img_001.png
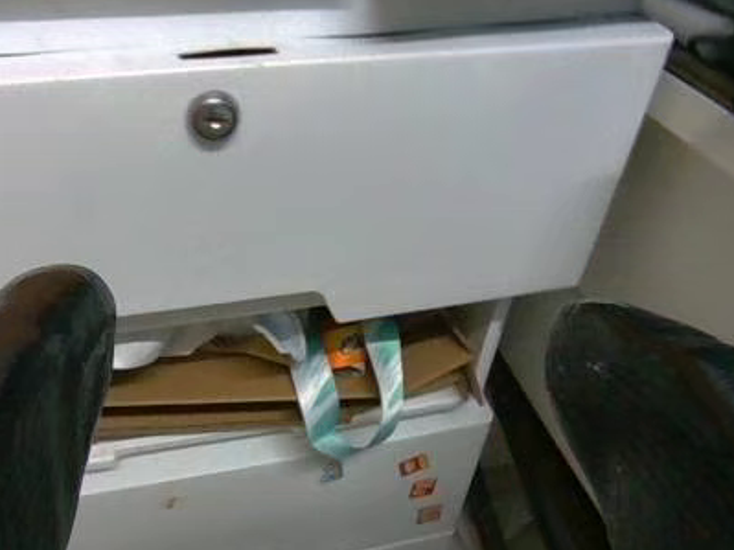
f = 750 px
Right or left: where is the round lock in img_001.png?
left

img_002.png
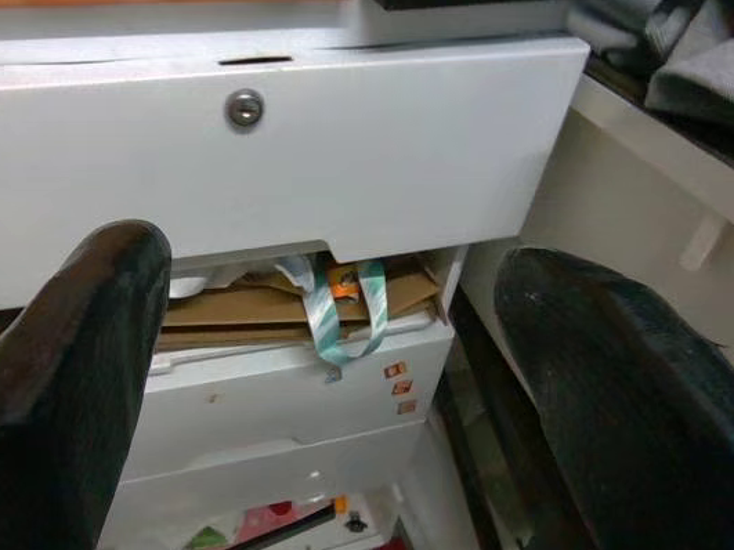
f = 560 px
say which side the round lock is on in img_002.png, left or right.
left

